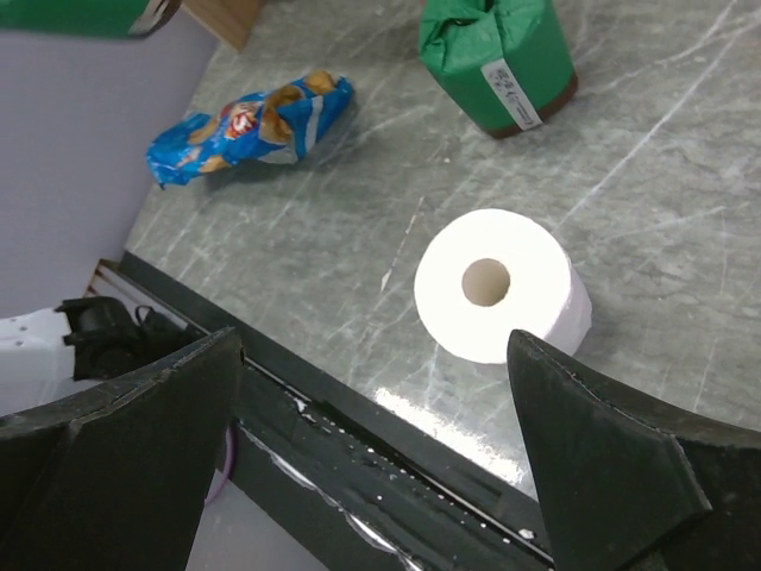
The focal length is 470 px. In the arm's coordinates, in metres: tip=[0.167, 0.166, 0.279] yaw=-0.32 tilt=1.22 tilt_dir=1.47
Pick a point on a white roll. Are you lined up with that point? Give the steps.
White roll: pixel (495, 274)
Going straight down, the gripper lands at: (560, 390)
Error right in the image: about -0.017 m
Error up in the image: about 0.076 m
Image right, in the arm's axes = (cos(yaw), sin(yaw)) = (cos(-0.32), sin(-0.32)) = (0.949, -0.315)
Image up, in the arm's axes = (-sin(yaw), cos(yaw)) = (0.315, 0.949)
Move = error right * image right + error up * image up = -0.017 * (0.949, -0.315) + 0.076 * (0.315, 0.949) = (0.008, 0.077) m
Target = tip + move = (0.167, 0.166) + (0.008, 0.077) = (0.175, 0.243) m
Distance to move = sqrt(0.008^2 + 0.077^2) = 0.077 m
Lined up (within 0.02 m)? 0.077 >= 0.02, so no
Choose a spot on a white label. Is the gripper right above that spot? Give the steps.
White label: pixel (497, 74)
Going straight down, the gripper lands at: (560, 390)
Error right in the image: about -0.005 m
Error up in the image: about 0.240 m
Image right, in the arm's axes = (cos(yaw), sin(yaw)) = (cos(-0.32), sin(-0.32)) = (0.949, -0.315)
Image up, in the arm's axes = (-sin(yaw), cos(yaw)) = (0.315, 0.949)
Move = error right * image right + error up * image up = -0.005 * (0.949, -0.315) + 0.240 * (0.315, 0.949) = (0.071, 0.229) m
Target = tip + move = (0.167, 0.166) + (0.071, 0.229) = (0.238, 0.395) m
Distance to move = sqrt(0.071^2 + 0.229^2) = 0.240 m
Lined up (within 0.02 m)? 0.240 >= 0.02, so no
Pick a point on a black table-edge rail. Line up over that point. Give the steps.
Black table-edge rail: pixel (445, 512)
Going straight down, the gripper lands at: (560, 390)
Error right in the image: about -0.103 m
Error up in the image: about -0.098 m
Image right, in the arm's axes = (cos(yaw), sin(yaw)) = (cos(-0.32), sin(-0.32)) = (0.949, -0.315)
Image up, in the arm's axes = (-sin(yaw), cos(yaw)) = (0.315, 0.949)
Move = error right * image right + error up * image up = -0.103 * (0.949, -0.315) + (-0.098) * (0.315, 0.949) = (-0.129, -0.061) m
Target = tip + move = (0.167, 0.166) + (-0.129, -0.061) = (0.038, 0.105) m
Distance to move = sqrt((-0.129)^2 + (-0.061)^2) = 0.143 m
Lined up before moving (within 0.02 m)? 0.143 >= 0.02, so no
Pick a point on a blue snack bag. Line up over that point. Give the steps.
Blue snack bag: pixel (276, 125)
Going straight down, the gripper lands at: (560, 390)
Error right in the image: about -0.234 m
Error up in the image: about 0.266 m
Image right, in the arm's axes = (cos(yaw), sin(yaw)) = (cos(-0.32), sin(-0.32)) = (0.949, -0.315)
Image up, in the arm's axes = (-sin(yaw), cos(yaw)) = (0.315, 0.949)
Move = error right * image right + error up * image up = -0.234 * (0.949, -0.315) + 0.266 * (0.315, 0.949) = (-0.138, 0.326) m
Target = tip + move = (0.167, 0.166) + (-0.138, 0.326) = (0.029, 0.492) m
Distance to move = sqrt((-0.138)^2 + 0.326^2) = 0.354 m
Lined up before moving (within 0.02 m)? 0.354 >= 0.02, so no
